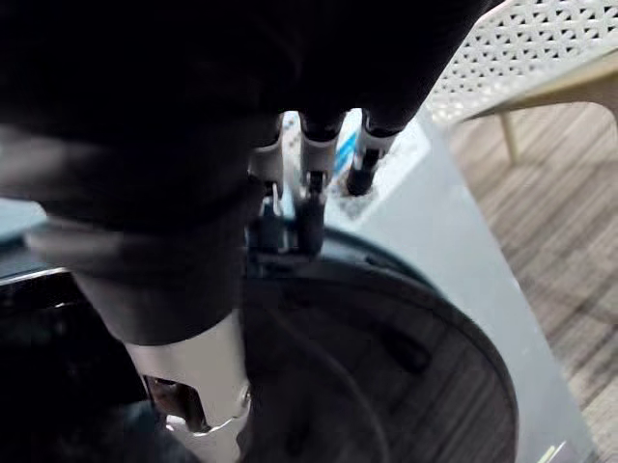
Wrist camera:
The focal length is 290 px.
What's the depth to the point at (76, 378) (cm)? 11.5 centimetres
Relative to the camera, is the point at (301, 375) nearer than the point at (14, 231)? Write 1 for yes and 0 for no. 0
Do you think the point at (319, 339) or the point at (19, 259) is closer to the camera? the point at (19, 259)
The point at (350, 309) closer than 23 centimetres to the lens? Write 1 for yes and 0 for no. 1
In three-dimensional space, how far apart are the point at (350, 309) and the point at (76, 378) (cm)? 11.8 centimetres
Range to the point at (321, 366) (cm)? 15.9 centimetres
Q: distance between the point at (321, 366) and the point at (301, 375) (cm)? 1.2 centimetres
